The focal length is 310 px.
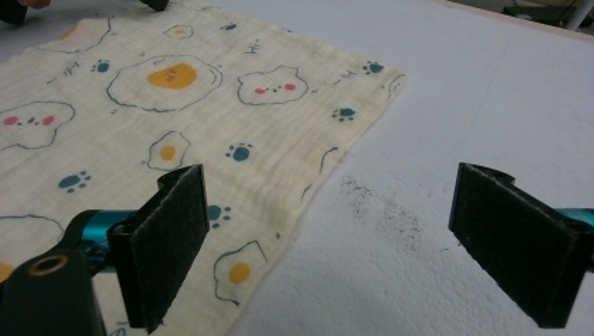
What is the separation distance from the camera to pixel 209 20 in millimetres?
308

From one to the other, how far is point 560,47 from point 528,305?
0.321m

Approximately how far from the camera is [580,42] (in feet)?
0.943

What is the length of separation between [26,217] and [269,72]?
181 millimetres

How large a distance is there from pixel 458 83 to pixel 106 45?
30.5cm

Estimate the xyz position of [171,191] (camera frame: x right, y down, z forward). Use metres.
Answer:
(-0.033, 0.006, 0.080)

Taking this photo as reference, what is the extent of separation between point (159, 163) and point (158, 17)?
207 millimetres

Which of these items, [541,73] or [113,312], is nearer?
[113,312]

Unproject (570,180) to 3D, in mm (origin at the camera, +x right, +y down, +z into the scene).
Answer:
(161, 7, 179)

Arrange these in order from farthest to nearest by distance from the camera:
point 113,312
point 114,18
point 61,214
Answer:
point 114,18
point 61,214
point 113,312

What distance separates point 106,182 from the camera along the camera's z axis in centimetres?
17.3

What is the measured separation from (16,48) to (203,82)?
0.181 metres

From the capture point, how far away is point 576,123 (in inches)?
8.37

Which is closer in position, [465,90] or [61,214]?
[61,214]

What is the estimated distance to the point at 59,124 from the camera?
205mm

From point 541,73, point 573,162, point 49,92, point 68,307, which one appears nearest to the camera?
point 68,307

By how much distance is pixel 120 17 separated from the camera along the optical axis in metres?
0.312

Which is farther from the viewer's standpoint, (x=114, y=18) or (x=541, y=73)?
(x=114, y=18)

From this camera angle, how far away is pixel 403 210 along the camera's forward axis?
164mm

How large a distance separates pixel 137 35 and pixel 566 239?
1.097 ft

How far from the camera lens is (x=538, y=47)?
11.12 inches

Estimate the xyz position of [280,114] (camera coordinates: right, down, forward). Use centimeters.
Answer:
(-1.1, -3.7, 21.4)

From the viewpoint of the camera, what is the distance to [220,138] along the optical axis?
0.648 feet
